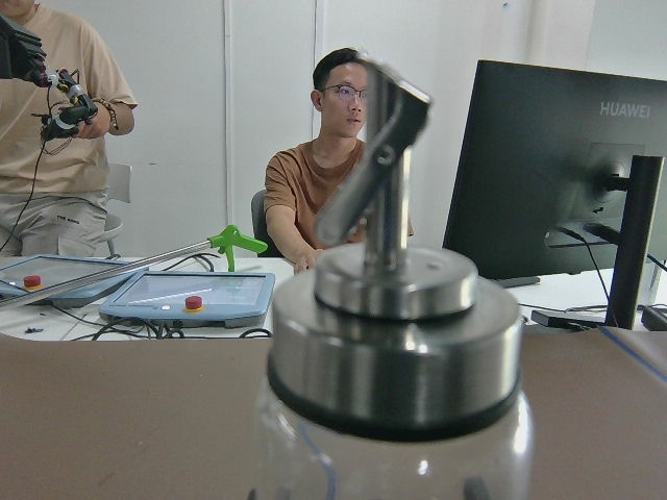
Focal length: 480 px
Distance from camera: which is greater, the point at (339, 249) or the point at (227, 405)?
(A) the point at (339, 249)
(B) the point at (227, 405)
B
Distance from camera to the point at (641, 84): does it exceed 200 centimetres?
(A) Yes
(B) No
B
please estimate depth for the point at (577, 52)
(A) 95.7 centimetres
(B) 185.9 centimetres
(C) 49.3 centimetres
B
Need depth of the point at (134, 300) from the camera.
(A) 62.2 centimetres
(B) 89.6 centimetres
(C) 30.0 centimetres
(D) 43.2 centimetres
B
